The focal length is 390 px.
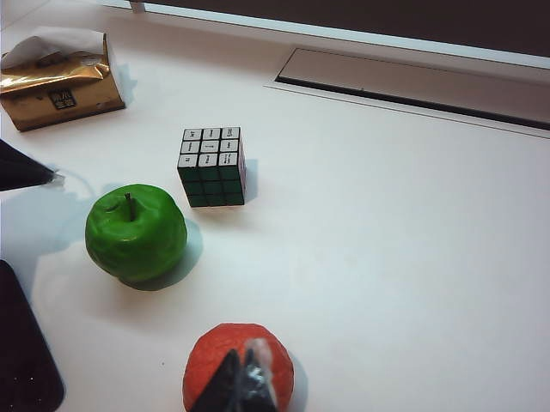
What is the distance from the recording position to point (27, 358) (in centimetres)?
30.3

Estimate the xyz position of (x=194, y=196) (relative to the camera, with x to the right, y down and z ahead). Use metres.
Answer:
(-0.086, -0.009, 0.393)

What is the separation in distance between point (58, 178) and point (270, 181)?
240 millimetres

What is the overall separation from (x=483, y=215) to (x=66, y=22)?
73.3 cm

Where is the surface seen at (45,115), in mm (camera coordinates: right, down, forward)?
(-294, -112, 492)

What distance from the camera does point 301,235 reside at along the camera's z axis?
37.7 centimetres

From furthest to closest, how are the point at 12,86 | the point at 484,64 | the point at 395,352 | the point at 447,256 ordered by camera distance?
the point at 484,64 → the point at 12,86 → the point at 447,256 → the point at 395,352

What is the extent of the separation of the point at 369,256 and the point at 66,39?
0.43 metres

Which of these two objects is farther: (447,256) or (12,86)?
(12,86)

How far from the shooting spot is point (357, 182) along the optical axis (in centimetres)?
41.8

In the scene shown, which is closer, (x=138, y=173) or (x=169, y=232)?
(x=169, y=232)

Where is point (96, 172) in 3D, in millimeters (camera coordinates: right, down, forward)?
(-208, -37, 446)

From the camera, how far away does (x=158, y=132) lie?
1.597 feet

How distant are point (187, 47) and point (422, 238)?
46.6 centimetres

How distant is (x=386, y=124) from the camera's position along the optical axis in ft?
1.56

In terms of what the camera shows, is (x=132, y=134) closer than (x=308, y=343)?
No

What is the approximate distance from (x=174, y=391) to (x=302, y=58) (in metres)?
0.47

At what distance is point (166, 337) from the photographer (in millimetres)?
318

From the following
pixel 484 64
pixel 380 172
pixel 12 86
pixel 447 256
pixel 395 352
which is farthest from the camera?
pixel 484 64

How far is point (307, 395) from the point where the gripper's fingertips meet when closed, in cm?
21.8

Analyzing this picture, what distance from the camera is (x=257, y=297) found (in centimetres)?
33.7

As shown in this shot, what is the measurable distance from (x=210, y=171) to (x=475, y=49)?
43.0 centimetres

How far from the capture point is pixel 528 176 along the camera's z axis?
0.41m

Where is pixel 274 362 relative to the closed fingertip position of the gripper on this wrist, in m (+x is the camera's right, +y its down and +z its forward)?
(0.006, 0.060, 0.146)

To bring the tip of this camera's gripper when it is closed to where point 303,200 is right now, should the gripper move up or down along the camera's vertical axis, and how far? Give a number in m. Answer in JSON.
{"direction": "up", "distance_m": 0.042}

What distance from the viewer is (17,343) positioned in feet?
1.02

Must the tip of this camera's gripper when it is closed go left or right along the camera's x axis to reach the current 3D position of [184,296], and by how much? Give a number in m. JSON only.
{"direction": "left", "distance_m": 0.074}
